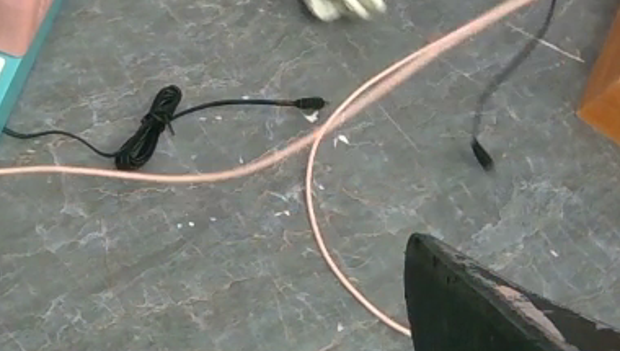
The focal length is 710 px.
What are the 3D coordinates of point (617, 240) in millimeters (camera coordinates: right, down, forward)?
(208, 45, 520)

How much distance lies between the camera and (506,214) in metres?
0.495

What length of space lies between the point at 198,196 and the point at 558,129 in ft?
0.940

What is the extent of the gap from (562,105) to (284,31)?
8.77 inches

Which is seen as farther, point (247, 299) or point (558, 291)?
point (558, 291)

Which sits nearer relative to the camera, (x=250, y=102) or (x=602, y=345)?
(x=602, y=345)

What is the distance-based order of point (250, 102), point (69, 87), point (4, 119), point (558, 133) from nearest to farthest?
point (4, 119) → point (69, 87) → point (250, 102) → point (558, 133)

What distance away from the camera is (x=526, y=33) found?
59.1 centimetres

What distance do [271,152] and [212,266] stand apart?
89 mm

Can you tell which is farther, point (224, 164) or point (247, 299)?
point (224, 164)

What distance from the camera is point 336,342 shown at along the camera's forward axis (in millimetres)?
407

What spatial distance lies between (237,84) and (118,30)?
8.6 centimetres

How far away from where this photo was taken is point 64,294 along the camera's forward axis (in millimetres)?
361

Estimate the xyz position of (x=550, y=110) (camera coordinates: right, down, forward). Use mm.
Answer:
(177, -49, 559)

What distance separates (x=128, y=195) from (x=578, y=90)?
367 mm

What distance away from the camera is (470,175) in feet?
1.643

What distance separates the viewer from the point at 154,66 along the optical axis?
1.471 feet

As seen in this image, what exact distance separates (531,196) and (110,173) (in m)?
0.288

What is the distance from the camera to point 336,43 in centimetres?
51.4

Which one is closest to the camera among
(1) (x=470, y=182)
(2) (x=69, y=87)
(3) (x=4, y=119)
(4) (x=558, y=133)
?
(3) (x=4, y=119)

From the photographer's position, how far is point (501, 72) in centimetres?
55.9

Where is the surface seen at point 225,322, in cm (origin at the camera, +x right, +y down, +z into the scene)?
(-4.7, 8.1, 38.8)

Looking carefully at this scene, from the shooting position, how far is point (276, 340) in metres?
0.394
